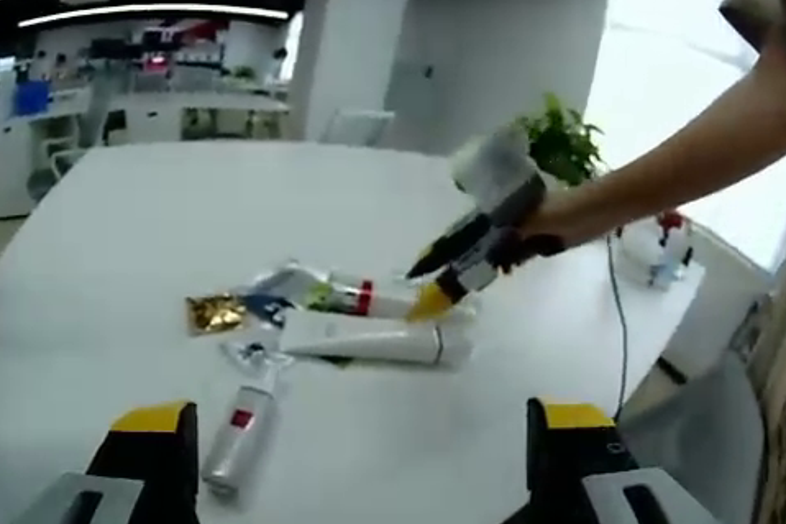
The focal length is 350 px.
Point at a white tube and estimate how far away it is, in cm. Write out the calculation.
Position in the image: (312, 332)
Opposite edges: (283, 331), (470, 345)
Span in pixels = √((470 - 283)² + (345 - 331)²) = 188 px
True span ≈ 18.9 cm
Distance = focal length × true span / span in pixels = 350 × 18.9 / 188 = 35.2 cm
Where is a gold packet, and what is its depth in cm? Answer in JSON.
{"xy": [217, 312], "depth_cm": 34.6}
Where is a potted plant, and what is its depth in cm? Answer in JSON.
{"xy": [565, 151], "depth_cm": 88.7}
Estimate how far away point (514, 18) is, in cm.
214.3
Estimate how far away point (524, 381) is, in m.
0.331
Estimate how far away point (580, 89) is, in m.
1.878
